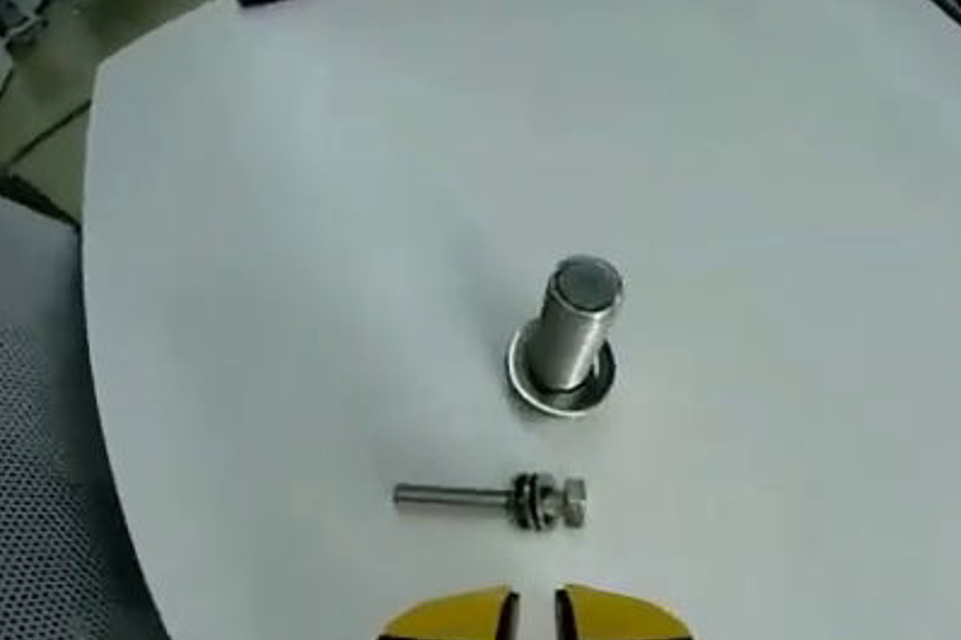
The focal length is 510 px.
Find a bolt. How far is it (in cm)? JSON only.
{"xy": [532, 503], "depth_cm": 16.0}
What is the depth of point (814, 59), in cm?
30.0
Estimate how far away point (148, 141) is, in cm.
22.7
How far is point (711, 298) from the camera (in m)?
0.203
